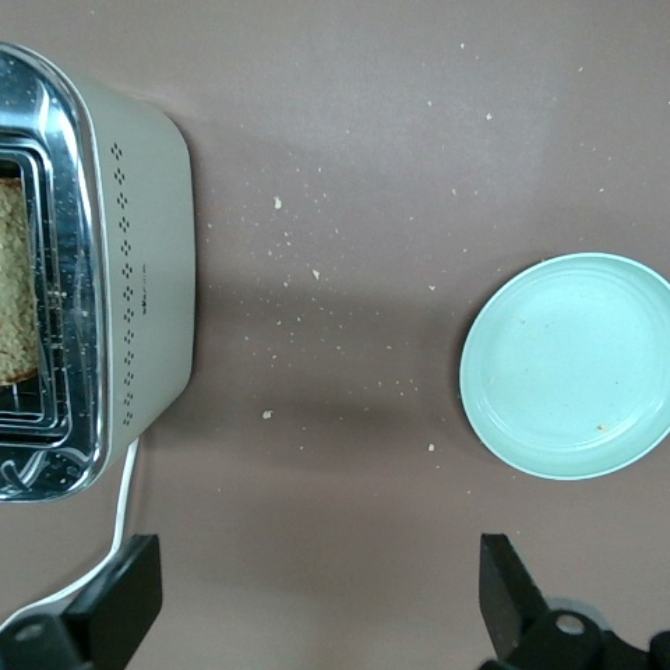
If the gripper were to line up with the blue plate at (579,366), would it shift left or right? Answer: right
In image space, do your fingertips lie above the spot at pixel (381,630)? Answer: Yes
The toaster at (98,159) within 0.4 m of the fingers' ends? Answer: Yes
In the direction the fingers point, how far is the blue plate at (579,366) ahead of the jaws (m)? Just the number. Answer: 0.306
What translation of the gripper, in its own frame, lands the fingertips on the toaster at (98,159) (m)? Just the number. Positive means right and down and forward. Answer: (-0.121, -0.144, 0.123)
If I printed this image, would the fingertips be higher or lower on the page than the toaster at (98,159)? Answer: Lower
